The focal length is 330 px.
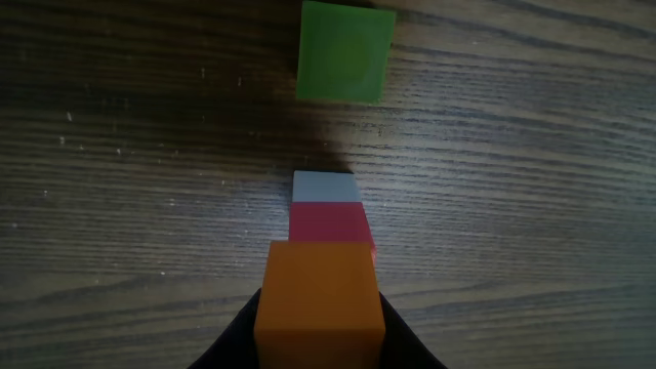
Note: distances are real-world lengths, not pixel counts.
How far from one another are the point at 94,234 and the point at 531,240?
0.682 feet

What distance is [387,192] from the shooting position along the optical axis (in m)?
0.147

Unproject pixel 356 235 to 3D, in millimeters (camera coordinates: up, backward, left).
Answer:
(-15, -100, -11)

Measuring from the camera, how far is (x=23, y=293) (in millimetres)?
161

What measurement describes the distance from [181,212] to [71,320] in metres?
0.095

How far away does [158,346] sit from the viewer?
186mm

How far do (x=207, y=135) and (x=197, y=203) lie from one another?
32 millimetres

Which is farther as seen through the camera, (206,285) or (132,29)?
(206,285)

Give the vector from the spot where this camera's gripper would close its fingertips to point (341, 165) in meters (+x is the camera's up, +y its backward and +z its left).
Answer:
(0.044, -0.043, -0.008)

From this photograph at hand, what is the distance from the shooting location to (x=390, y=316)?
7.7 centimetres

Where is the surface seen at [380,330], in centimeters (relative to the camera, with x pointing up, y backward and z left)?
(-3.0, -6.7, -1.2)

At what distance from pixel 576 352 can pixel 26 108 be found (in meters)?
0.318

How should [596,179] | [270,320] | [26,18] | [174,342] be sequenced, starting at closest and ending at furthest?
[270,320] < [26,18] < [596,179] < [174,342]

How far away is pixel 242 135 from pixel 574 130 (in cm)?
13.8

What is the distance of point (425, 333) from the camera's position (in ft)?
0.637

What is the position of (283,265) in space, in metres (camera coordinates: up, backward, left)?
(-0.019, -0.076, 0.009)

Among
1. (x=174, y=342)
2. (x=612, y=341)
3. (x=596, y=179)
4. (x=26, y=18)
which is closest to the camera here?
(x=26, y=18)

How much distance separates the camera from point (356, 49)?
0.092 meters

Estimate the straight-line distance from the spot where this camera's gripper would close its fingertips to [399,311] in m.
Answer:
0.103

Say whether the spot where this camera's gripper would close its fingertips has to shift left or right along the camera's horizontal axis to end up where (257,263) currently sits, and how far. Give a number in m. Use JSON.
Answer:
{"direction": "left", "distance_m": 0.031}

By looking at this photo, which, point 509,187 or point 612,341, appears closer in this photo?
point 509,187

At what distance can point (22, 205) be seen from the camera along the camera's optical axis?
0.455 feet

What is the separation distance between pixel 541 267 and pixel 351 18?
164mm

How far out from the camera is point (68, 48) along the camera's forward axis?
11.2 centimetres

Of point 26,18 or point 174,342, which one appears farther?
point 174,342

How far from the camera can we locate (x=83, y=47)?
0.367 feet

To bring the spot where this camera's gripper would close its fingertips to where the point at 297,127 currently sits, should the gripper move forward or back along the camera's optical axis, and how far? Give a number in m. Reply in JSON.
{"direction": "forward", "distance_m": 0.034}
